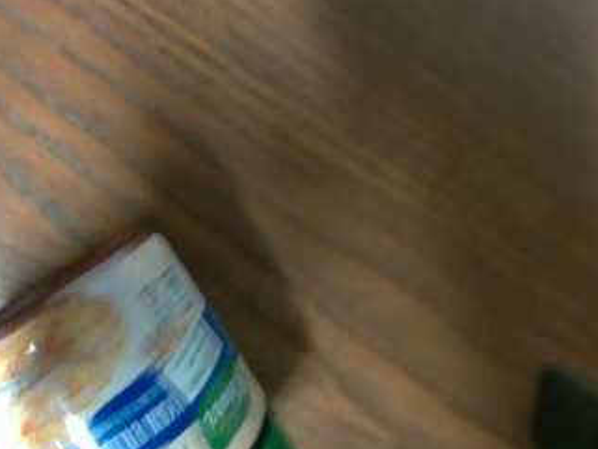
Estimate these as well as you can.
What depth does the camera see point (269, 10) at?
A) 213 mm
B) 393 mm
Answer: A
I'm trying to figure out how much farther back point (563, 330) is than point (246, 47). Any idea?
A) 30 mm
B) 46 mm
Answer: B
Which is further into the scene, point (12, 338) or point (250, 353)?
A) point (12, 338)
B) point (250, 353)
Answer: B
How far away does point (105, 12) sit from the point where this was shot?
A) 837 mm
B) 193 mm
C) 93 mm
D) 402 mm
Answer: B
How far into the scene is point (261, 36), counting from the camera?
A) 496 mm
B) 138 mm
C) 324 mm
D) 212 mm
Answer: D
How much is the distance from point (105, 12) to point (246, 47)?
A) 50 mm
B) 104 mm
C) 34 mm
D) 72 mm
Answer: A
